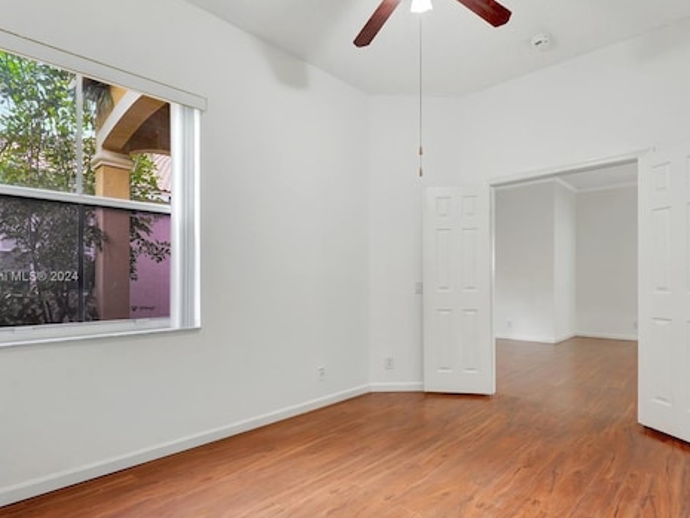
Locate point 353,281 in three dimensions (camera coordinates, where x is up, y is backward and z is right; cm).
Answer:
(-23, -401, 10)

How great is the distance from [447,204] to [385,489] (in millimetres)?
2730

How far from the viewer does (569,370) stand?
16.0 feet

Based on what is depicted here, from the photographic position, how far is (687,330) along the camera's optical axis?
268 centimetres

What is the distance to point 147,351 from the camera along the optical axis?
264cm

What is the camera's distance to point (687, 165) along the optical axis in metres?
2.72

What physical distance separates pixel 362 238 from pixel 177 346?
205cm

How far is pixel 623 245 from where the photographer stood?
7305 millimetres

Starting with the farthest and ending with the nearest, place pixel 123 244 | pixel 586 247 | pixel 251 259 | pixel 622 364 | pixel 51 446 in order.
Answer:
pixel 586 247 → pixel 622 364 → pixel 251 259 → pixel 123 244 → pixel 51 446

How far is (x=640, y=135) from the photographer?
3.14 metres

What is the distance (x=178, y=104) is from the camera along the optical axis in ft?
9.43

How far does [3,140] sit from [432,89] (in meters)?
3.43

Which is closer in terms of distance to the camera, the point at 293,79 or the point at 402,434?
the point at 402,434

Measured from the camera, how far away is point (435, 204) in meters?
4.08

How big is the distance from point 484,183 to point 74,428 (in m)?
3.77

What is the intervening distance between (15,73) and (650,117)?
4190 millimetres

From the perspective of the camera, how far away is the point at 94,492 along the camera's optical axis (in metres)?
2.23

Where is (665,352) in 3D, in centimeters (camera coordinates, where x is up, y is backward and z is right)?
(-68, -283, 234)

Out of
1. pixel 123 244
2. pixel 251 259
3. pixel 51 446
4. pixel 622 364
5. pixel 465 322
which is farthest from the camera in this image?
pixel 622 364

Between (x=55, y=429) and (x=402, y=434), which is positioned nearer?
(x=55, y=429)

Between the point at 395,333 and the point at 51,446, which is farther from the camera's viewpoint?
the point at 395,333

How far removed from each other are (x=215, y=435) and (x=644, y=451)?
293cm

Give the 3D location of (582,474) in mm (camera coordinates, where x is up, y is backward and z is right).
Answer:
(-1267, -2276, 1398)
